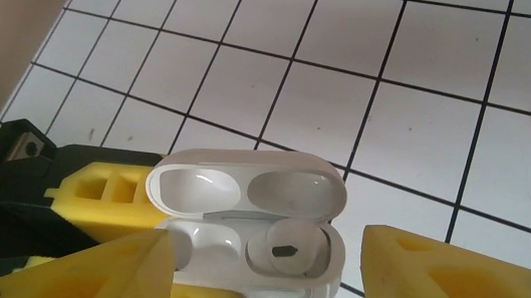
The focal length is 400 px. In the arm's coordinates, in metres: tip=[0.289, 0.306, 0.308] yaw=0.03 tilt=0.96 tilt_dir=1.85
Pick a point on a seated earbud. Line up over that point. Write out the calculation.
Seated earbud: at (285, 250)
Spot straight below the gripper: (292, 255)
Error right in the image ≈ -0.002 m
Error up in the image ≈ 0.002 m
Image right, in the arm's axes = (cos(yaw), sin(yaw)) = (cos(0.03), sin(0.03)) = (1.000, 0.030)
Image up, in the arm's axes = (-sin(yaw), cos(yaw)) = (-0.030, 1.000)
Move = error right × image right + error up × image up = -0.002 × (1.000, 0.030) + 0.002 × (-0.030, 1.000) = (-0.002, 0.002) m
Goal = tip + move = (0.289, 0.306) + (-0.002, 0.002) = (0.287, 0.308) m
Distance to move = √((-0.002)² + 0.002²) = 0.003 m
Already lined up (within 0.02 m)? 0.003 < 0.02, so yes
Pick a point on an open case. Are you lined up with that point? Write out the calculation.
Open case: at (258, 253)
Spot straight below the gripper: (292, 255)
Error right in the image ≈ -0.010 m
Error up in the image ≈ 0.001 m
Image right, in the arm's axes = (cos(yaw), sin(yaw)) = (cos(0.03), sin(0.03)) = (1.000, 0.030)
Image up, in the arm's axes = (-sin(yaw), cos(yaw)) = (-0.030, 1.000)
Move = error right × image right + error up × image up = -0.010 × (1.000, 0.030) + 0.001 × (-0.030, 1.000) = (-0.010, 0.001) m
Goal = tip + move = (0.289, 0.306) + (-0.010, 0.001) = (0.279, 0.307) m
Distance to move = √((-0.010)² + 0.001²) = 0.010 m
Lined up (within 0.02 m)? 0.010 < 0.02, so yes
